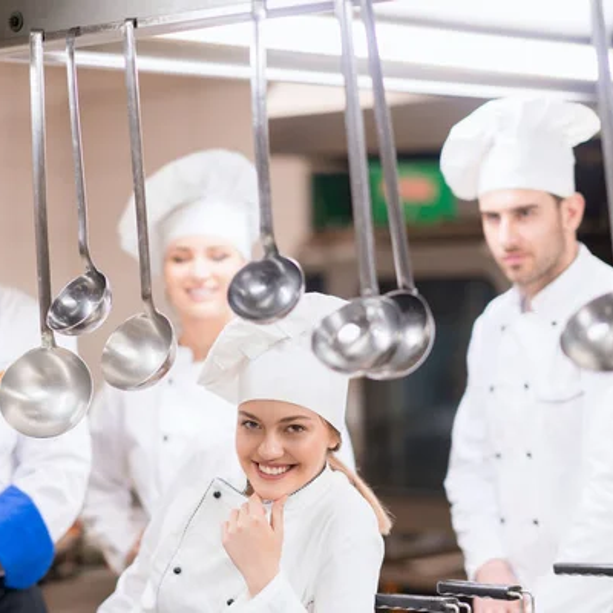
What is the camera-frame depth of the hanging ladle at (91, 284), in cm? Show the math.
Edges: (72, 38), (53, 329)
Actual size across the line of sight: about 33.2 cm
Apparent size = sqrt((72 - 53)^2 + (329 - 38)^2) = 292 px
Focal length: about 2170 px
Depth = focal length * actual size / apparent size = 2170 * 33.2 / 292 = 246.7 cm
